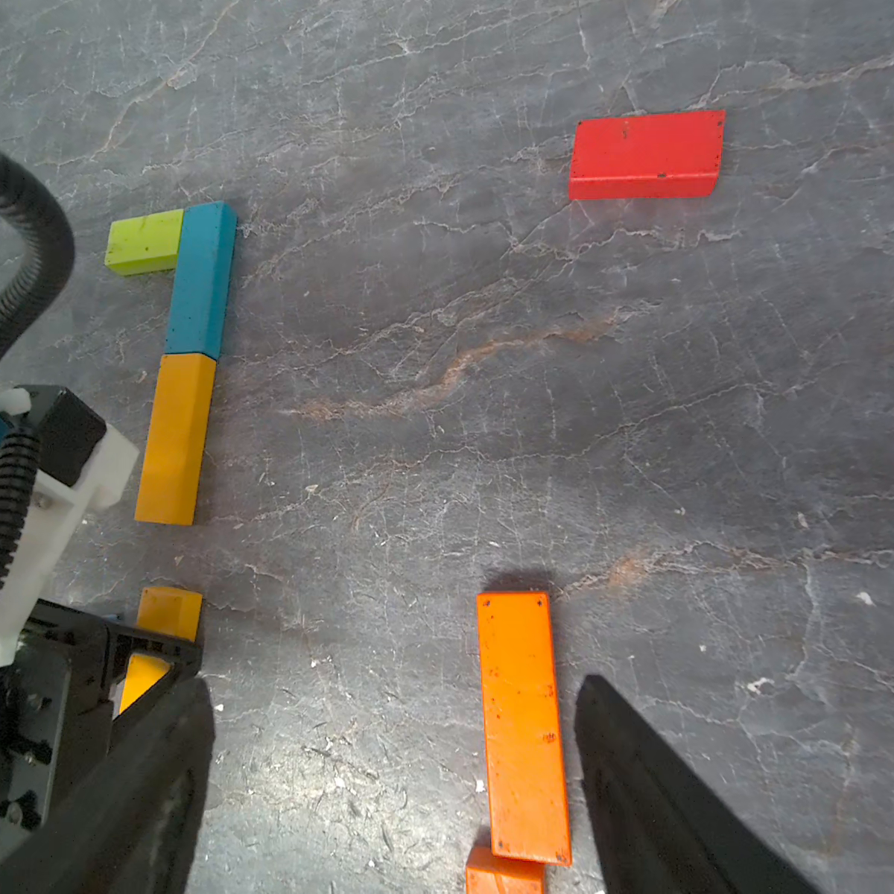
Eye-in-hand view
Going by the picture from the wrist, should the gripper shift up or shift down to point at the lime green block at <141, 237>? up
If you want to line up with the short yellow block at <170, 609>, is it a left or a right move? left
Which side would I find the blue block at <210, 221> on relative to my fingers, left or right? left
What's the fingertip-to-target distance if the target is the orange block at <513, 616> in inches? 4.7
Is the lime green block at <141, 237> left or right of the robot hand? left
I want to know how far the lime green block at <141, 237> is from the camera. Use inches. 12.6
Would moving the gripper 5.7 in in its pointing direction leave it still before the blue block at <210, 221>? (yes/no) yes
